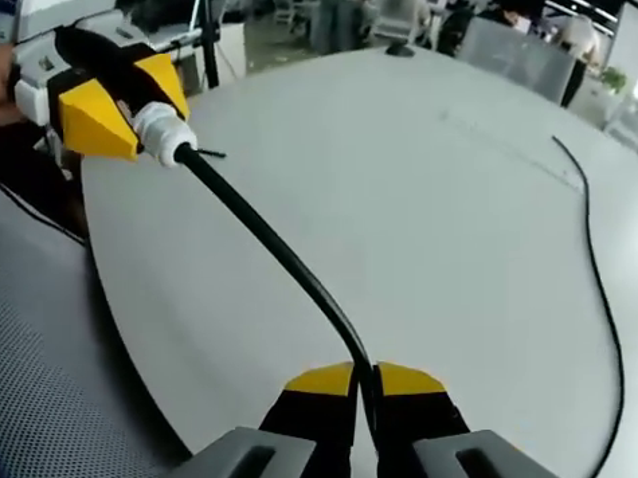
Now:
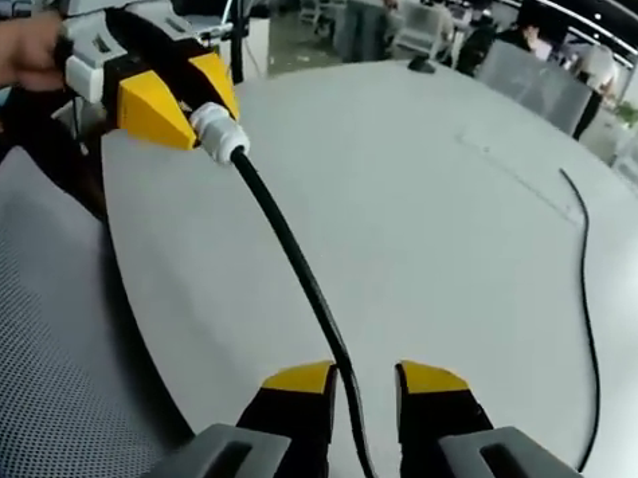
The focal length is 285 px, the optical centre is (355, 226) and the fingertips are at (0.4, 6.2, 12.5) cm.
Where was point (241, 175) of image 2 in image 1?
[195, 174]
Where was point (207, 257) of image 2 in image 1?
[188, 268]
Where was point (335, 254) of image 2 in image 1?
[321, 250]
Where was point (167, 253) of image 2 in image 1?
[148, 268]
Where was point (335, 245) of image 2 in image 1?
[320, 240]
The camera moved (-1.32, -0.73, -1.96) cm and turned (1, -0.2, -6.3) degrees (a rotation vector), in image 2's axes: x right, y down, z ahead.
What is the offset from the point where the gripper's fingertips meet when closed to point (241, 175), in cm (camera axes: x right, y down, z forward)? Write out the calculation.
In image 1: (195, 174)
Lens distortion: too large to triangulate
Depth by eye ~ 10.8 cm
Right of the camera ~ -4.6 cm
Down from the camera ~ -2.1 cm
Offset = (right, down, depth) - fingertips = (-4.6, -2.1, 10.8) - (0.4, 6.2, 12.5) = (-5.0, -8.3, -1.7) cm
If I closed now, would that point be between the fingertips? no
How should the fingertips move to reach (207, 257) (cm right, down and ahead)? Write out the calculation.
In image 1: (188, 268)
Lens distortion: too large to triangulate
Depth by eye ~ 25.3 cm
Right of the camera ~ -14.6 cm
Down from the camera ~ 3.0 cm
Offset = (right, down, depth) - fingertips = (-14.6, 3.0, 25.3) - (0.4, 6.2, 12.5) = (-15.0, -3.2, 12.8) cm
If I closed now, would that point be between the fingertips? no
